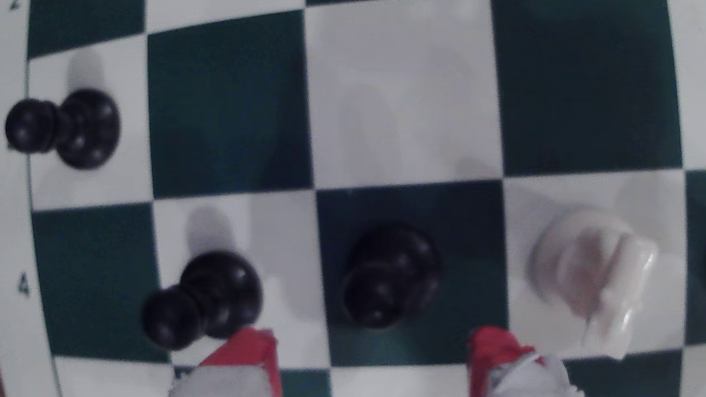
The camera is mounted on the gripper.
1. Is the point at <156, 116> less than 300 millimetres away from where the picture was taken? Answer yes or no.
Yes.
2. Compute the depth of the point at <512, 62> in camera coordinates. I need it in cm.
12.7 centimetres.
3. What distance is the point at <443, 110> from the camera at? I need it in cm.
13.0 centimetres.
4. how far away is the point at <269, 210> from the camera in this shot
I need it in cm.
13.8 centimetres.
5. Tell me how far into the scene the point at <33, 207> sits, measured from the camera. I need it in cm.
14.9 centimetres.
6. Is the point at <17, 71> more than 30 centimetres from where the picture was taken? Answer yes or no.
No.
